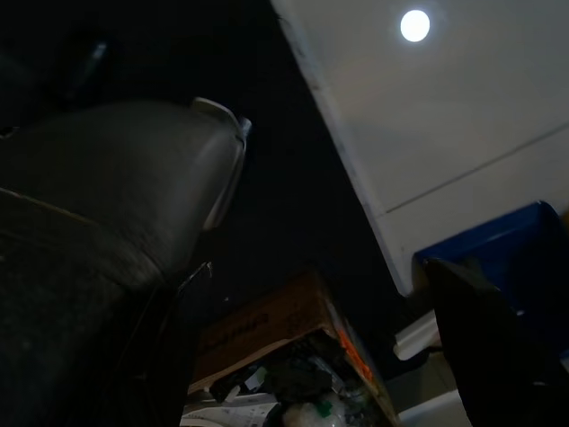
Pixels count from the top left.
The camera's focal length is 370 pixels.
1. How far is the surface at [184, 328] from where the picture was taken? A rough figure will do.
About 9 centimetres
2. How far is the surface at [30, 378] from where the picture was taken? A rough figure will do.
About 7 centimetres
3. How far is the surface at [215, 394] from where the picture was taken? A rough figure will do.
About 52 centimetres
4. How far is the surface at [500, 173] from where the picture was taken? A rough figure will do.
About 64 centimetres
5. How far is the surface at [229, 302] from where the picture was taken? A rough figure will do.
About 67 centimetres
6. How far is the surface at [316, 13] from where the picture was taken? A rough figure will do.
About 54 centimetres
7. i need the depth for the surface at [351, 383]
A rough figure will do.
About 53 centimetres
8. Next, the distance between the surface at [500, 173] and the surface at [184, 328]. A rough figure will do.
About 69 centimetres
